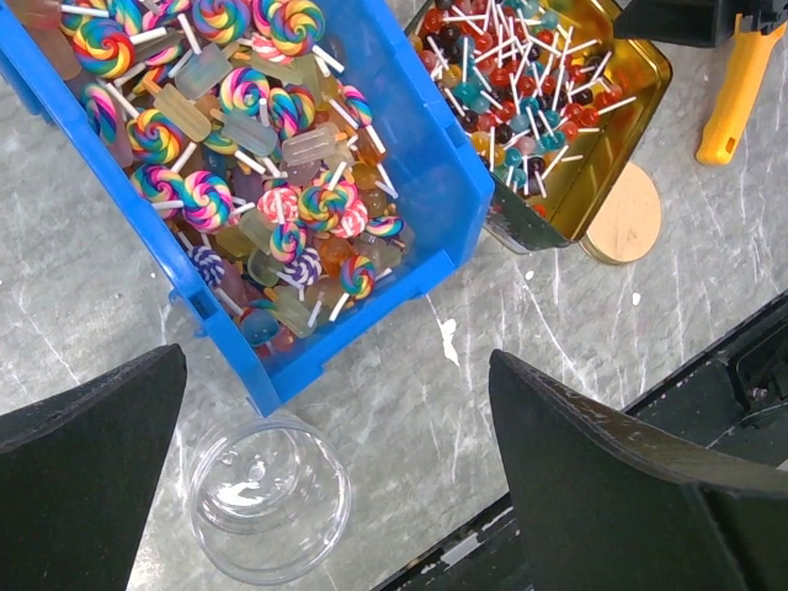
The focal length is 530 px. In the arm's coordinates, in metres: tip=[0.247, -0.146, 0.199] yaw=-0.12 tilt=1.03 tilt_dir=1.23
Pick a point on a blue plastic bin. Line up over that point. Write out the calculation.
Blue plastic bin: pixel (435, 166)
Spot straight below the gripper: (251, 356)
Error right in the image ~ 0.081 m
Error up in the image ~ 0.096 m
Image right, in the arm's axes = (cos(yaw), sin(yaw)) = (cos(-0.12), sin(-0.12)) = (0.993, -0.120)
Image up, in the arm's axes = (-sin(yaw), cos(yaw)) = (0.120, 0.993)
Move = error right * image right + error up * image up = 0.081 * (0.993, -0.120) + 0.096 * (0.120, 0.993) = (0.092, 0.086) m
Target = tip + move = (0.247, -0.146) + (0.092, 0.086) = (0.339, -0.060) m
Distance to move = sqrt(0.092**2 + 0.086**2) = 0.126 m
Lined up to begin with (within 0.02 m)? 0.126 >= 0.02, so no
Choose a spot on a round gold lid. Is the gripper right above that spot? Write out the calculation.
Round gold lid: pixel (623, 233)
Spot straight below the gripper: (251, 356)
Error right in the image ~ 0.293 m
Error up in the image ~ 0.097 m
Image right, in the arm's axes = (cos(yaw), sin(yaw)) = (cos(-0.12), sin(-0.12)) = (0.993, -0.120)
Image up, in the arm's axes = (-sin(yaw), cos(yaw)) = (0.120, 0.993)
Move = error right * image right + error up * image up = 0.293 * (0.993, -0.120) + 0.097 * (0.120, 0.993) = (0.303, 0.061) m
Target = tip + move = (0.247, -0.146) + (0.303, 0.061) = (0.550, -0.085) m
Distance to move = sqrt(0.303**2 + 0.061**2) = 0.309 m
Lined up (within 0.02 m)? 0.309 >= 0.02, so no
